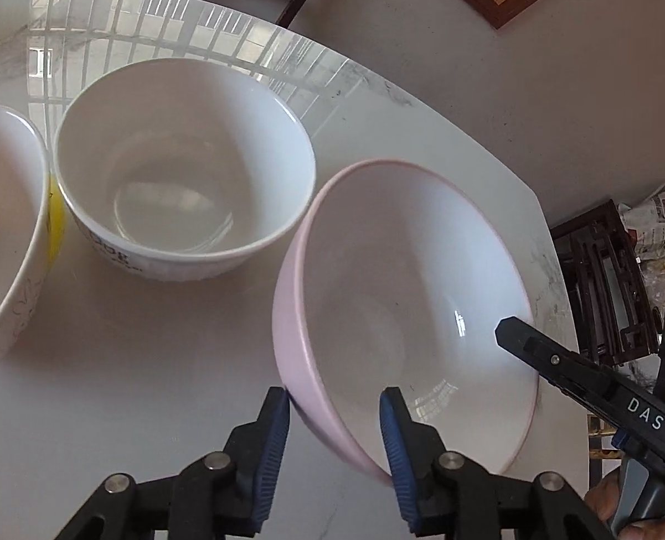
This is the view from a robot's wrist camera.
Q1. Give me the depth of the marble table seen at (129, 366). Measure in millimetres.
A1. 129 mm.

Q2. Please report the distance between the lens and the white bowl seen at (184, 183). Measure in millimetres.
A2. 182 mm.

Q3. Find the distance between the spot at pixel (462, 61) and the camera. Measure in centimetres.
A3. 88.8 cm.

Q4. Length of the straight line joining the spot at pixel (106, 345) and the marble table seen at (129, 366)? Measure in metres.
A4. 0.015 m.

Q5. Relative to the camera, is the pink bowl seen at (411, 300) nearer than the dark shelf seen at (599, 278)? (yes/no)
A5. Yes.

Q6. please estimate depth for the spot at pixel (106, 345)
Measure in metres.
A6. 0.127 m.

